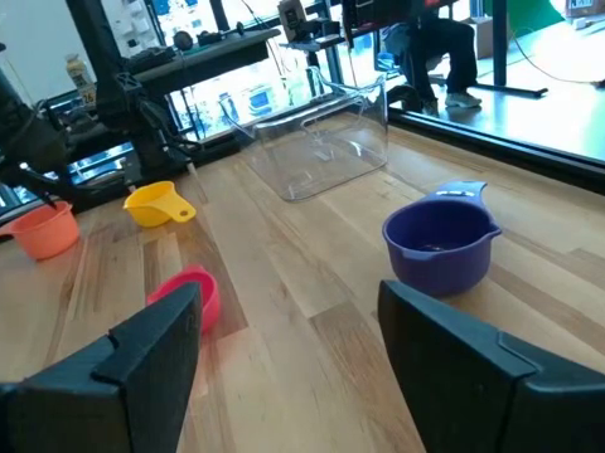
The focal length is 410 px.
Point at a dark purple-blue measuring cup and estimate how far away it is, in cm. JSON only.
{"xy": [440, 232], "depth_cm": 33.4}
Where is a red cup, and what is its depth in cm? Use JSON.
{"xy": [211, 307], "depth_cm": 33.4}
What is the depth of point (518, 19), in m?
2.931
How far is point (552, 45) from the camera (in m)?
3.075
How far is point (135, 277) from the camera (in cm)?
46.2
